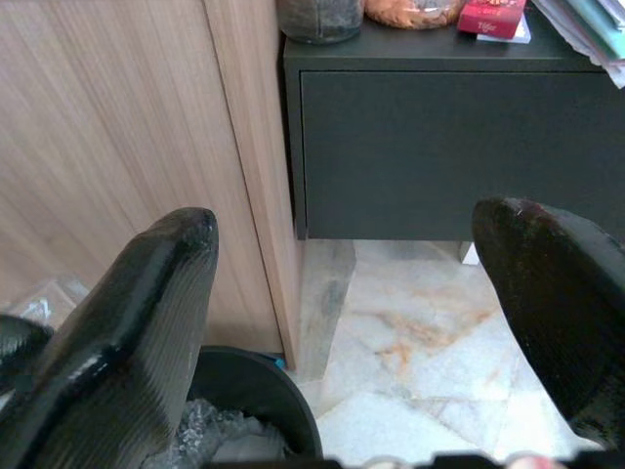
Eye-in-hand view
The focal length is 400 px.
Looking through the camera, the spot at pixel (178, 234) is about 3.0 inches away.
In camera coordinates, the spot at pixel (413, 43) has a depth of 18.9 inches.
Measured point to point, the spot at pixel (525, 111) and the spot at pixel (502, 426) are 21.9 inches apart.
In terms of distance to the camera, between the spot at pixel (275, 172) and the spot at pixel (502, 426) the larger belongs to the spot at pixel (502, 426).
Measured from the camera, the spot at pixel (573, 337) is 2.7 inches away.
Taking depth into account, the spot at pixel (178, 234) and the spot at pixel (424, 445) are 30.1 inches apart.
